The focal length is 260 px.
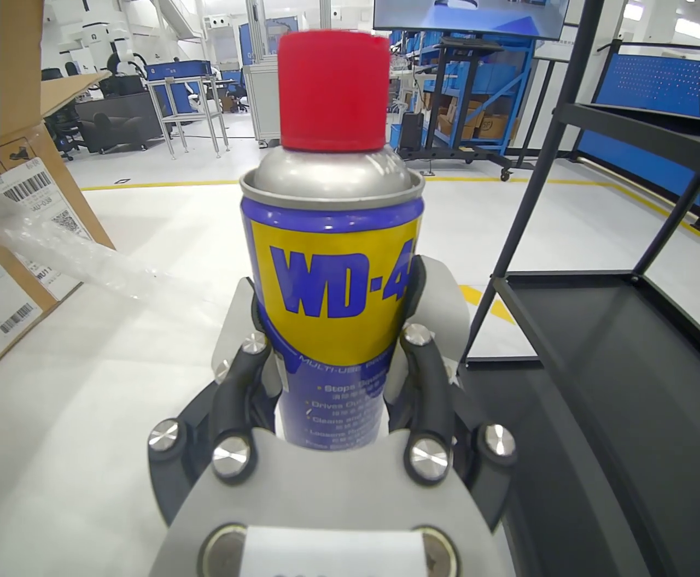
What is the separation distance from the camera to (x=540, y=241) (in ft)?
4.717

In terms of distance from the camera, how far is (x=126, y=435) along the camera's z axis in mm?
169

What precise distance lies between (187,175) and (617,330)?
315.9cm

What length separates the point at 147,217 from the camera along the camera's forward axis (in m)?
0.402

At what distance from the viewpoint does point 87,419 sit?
0.175m

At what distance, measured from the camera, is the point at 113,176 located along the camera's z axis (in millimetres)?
2603

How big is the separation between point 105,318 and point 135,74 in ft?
16.696

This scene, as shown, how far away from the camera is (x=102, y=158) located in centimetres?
320.2

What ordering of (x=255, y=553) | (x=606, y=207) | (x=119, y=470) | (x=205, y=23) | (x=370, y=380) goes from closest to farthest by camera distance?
(x=255, y=553) < (x=370, y=380) < (x=119, y=470) < (x=606, y=207) < (x=205, y=23)

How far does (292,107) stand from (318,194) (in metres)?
0.025

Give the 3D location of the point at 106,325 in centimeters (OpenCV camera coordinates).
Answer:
(-23.0, 4.5, 24.1)

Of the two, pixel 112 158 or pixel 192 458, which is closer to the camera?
pixel 192 458

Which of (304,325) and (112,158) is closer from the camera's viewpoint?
(304,325)

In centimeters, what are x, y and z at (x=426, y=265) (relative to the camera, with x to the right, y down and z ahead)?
(3.2, -0.5, 10.0)

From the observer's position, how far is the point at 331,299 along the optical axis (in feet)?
0.264

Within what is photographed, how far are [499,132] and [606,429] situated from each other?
3.133 m

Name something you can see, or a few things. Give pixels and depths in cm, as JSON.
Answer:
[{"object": "upright spray can", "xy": [333, 263], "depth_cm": 7.4}]

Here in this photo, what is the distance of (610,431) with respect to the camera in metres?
0.334
